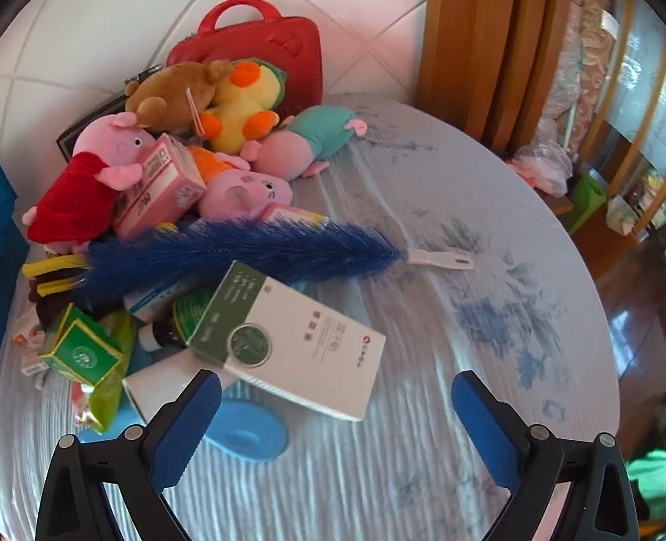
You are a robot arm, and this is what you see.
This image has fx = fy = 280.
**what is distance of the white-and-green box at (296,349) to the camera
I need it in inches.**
Approximately 7.6 inches

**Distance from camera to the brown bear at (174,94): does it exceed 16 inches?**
No

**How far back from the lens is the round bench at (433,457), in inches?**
Approximately 7.4 inches

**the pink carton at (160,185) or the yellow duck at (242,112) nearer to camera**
The pink carton

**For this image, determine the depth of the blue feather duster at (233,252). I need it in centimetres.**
Approximately 22.1 centimetres

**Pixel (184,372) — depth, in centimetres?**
Approximately 18.5 centimetres

